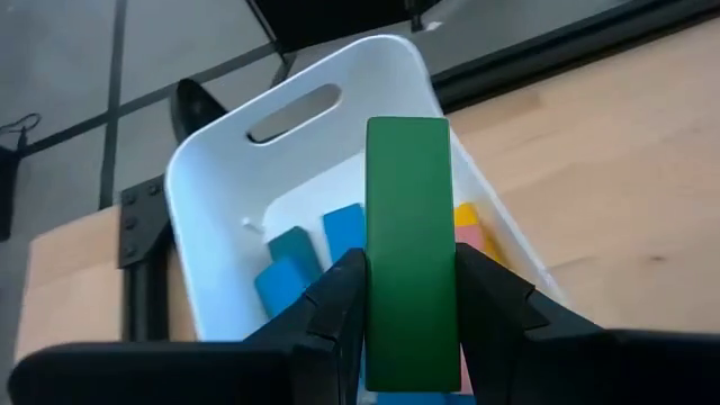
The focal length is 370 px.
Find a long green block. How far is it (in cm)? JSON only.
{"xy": [411, 225], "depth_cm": 9.7}
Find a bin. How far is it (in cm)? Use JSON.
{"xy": [225, 169], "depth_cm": 20.8}
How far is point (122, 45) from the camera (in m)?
1.831
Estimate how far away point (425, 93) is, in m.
0.180
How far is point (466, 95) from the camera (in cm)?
23.4
